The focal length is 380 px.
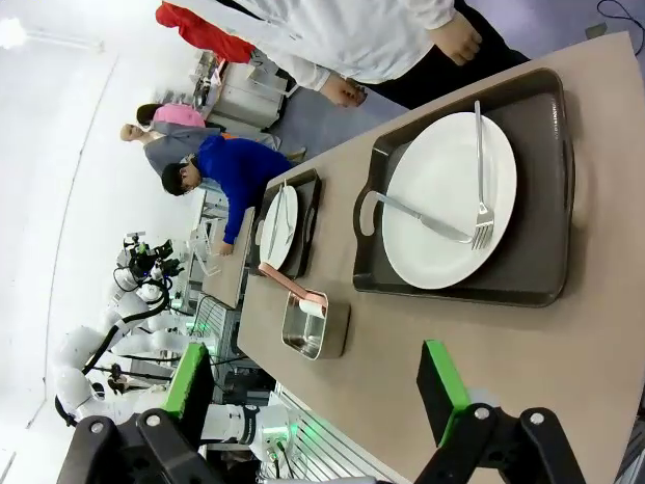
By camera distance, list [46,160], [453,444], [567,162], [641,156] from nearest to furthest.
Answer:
[453,444] → [641,156] → [567,162] → [46,160]

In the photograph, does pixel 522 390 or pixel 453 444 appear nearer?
pixel 453 444

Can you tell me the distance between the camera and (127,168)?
14.310ft

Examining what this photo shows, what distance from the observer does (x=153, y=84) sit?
460.2 cm

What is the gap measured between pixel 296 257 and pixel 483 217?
0.586 m

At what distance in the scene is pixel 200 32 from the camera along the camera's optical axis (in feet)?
7.819

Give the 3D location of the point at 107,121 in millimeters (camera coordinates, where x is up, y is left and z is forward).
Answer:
(1623, 2852, 4269)

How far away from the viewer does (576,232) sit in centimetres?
34.1

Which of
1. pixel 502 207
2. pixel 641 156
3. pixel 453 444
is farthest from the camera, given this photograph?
pixel 502 207

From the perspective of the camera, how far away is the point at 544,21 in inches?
51.77

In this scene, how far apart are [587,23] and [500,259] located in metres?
1.478

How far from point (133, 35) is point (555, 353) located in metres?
5.679

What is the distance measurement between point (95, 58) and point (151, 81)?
960 millimetres

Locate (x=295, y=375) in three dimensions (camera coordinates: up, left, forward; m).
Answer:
(-0.305, 0.062, 0.825)

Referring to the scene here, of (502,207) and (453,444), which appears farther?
(502,207)

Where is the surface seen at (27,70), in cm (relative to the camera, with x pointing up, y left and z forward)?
(243.3, 411.1, 368.6)

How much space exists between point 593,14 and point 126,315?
2.158m

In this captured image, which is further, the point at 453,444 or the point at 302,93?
the point at 302,93

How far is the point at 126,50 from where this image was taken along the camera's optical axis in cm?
441.9

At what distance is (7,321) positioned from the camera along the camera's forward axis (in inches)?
133.99

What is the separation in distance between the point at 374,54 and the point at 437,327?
2.004 ft

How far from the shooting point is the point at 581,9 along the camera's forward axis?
3.705 ft

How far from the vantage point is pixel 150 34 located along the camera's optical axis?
4262 mm
